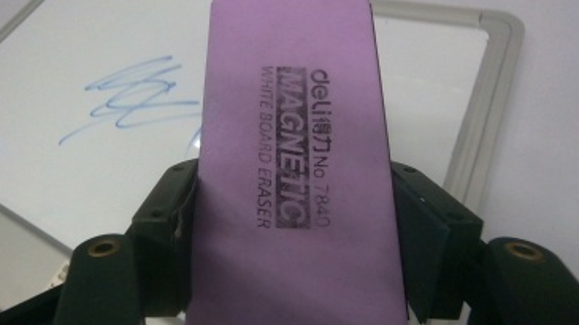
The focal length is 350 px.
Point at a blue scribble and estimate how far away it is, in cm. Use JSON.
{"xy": [141, 84], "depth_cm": 26.6}
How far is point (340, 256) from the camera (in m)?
0.079
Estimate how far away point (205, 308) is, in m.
0.079
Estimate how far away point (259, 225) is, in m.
0.082
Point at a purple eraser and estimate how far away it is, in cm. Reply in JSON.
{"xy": [299, 297], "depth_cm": 7.8}
